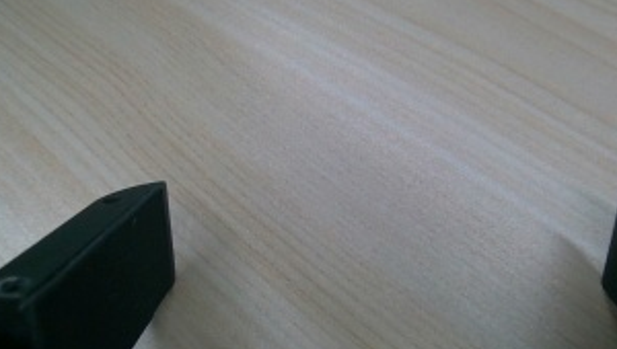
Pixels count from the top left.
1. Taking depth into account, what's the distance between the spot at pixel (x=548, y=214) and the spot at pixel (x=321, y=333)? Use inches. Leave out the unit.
2.5
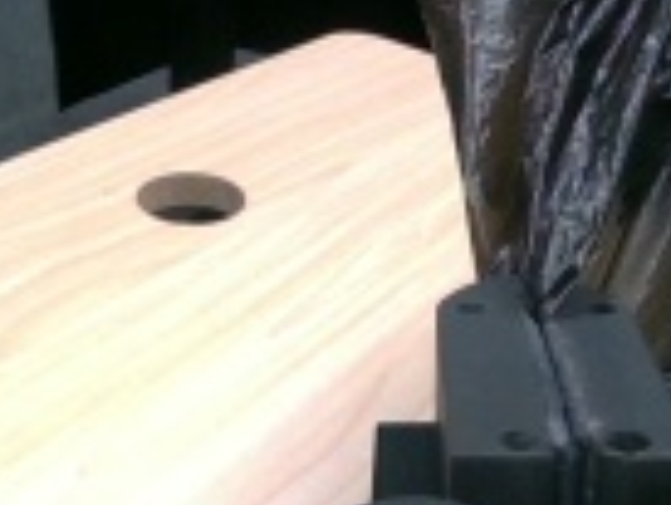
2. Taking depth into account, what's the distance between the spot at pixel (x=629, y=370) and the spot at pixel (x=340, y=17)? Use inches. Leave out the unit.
66.5
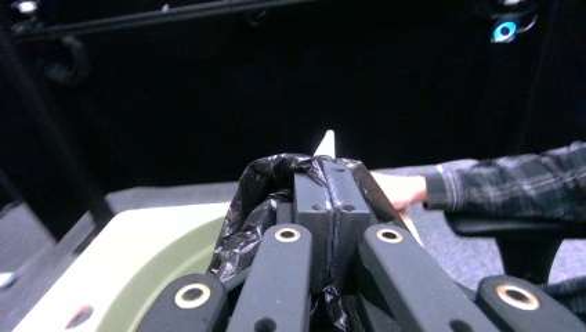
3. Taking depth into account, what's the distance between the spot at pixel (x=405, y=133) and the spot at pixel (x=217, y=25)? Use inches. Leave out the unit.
36.5
